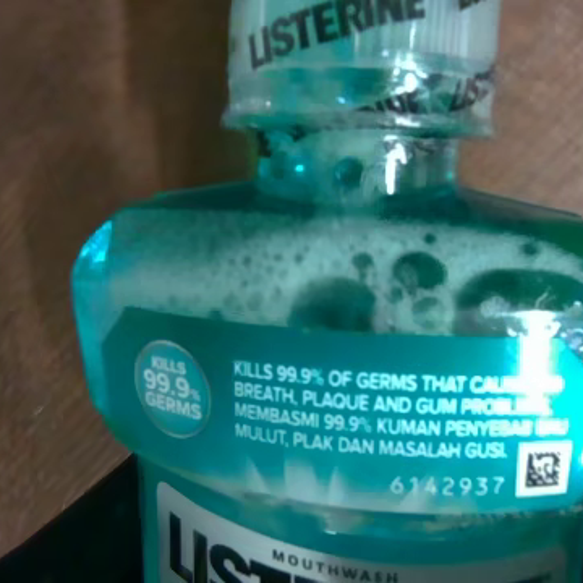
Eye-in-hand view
Q1. vertical gripper-frame offset to the blue bottle (cm)? Tell me briefly.
A1. 4.6 cm up.

Q2. What is the depth value of the blue bottle (cm)? Tell me briefly.
A2. It's about 5.3 cm away.

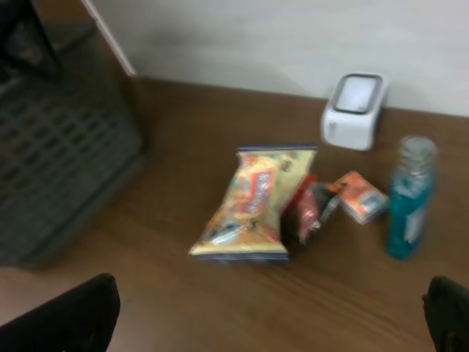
Q3. What is the depth value of the blue bottle (cm)? Tell me briefly.
A3. It's about 33.0 cm away.

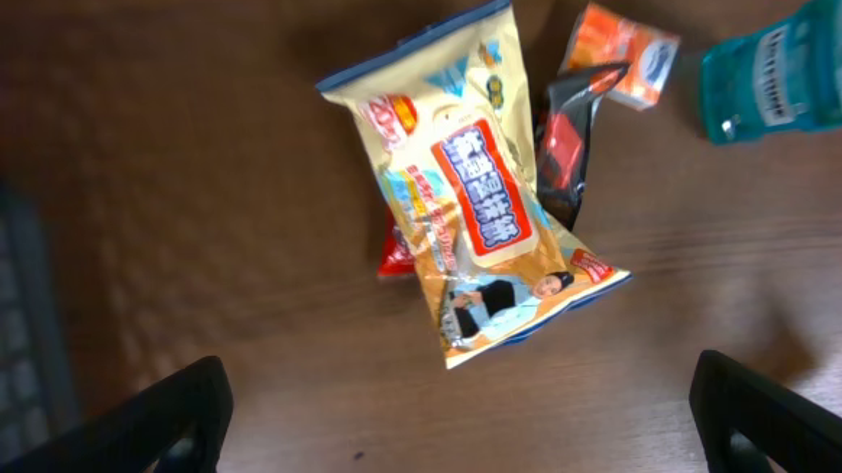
Q4. What is the depth value of the blue bottle (cm)? Tell me briefly.
A4. It's about 26.2 cm away.

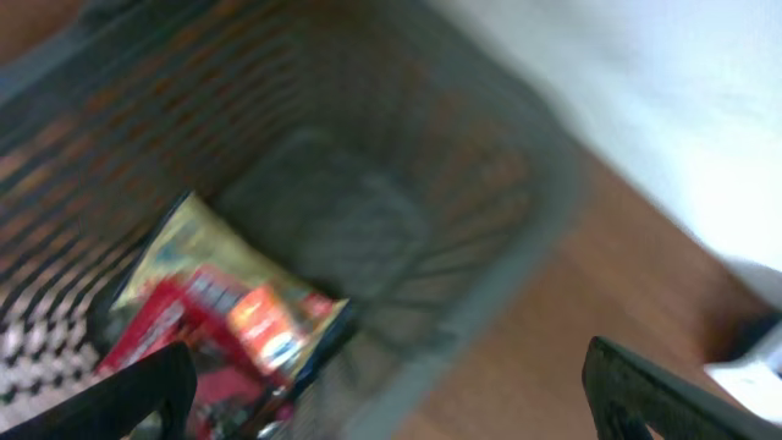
Q5. What is the depth value of the basket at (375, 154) (cm)? Tell me briefly.
A5. It's about 46.2 cm away.

